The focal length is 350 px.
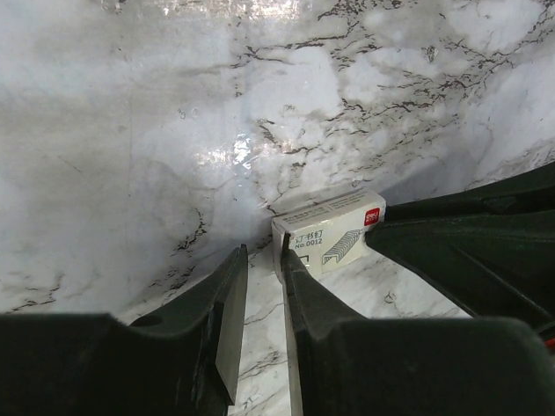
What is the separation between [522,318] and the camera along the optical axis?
5.87 inches

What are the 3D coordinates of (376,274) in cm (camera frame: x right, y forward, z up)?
(6.2, 21.4, -4.2)

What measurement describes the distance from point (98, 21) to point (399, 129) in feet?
0.443

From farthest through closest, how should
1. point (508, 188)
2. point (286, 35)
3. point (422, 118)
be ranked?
point (422, 118), point (508, 188), point (286, 35)

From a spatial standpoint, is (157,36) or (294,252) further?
(294,252)

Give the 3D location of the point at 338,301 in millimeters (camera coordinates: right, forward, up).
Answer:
(16, 88, -24)

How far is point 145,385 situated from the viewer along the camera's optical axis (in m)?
0.044

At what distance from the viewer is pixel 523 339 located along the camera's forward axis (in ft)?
0.106

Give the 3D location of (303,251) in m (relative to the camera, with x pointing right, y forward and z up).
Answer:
(0.012, 0.151, -0.019)

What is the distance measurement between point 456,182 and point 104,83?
0.201 m

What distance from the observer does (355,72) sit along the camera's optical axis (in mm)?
145

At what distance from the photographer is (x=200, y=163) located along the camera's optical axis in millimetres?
128

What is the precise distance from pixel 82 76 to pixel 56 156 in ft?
0.082

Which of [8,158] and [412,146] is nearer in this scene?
[8,158]

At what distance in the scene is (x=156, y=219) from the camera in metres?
0.128

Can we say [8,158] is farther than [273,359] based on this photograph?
No

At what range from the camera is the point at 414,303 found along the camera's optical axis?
0.830 ft

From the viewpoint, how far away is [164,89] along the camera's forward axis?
4.39 inches

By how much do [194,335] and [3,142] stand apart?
84 millimetres

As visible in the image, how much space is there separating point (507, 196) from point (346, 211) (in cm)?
7.0

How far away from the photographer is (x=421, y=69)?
16.3 centimetres

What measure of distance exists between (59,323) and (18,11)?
0.093 metres

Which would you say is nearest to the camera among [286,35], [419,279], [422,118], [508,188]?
[286,35]
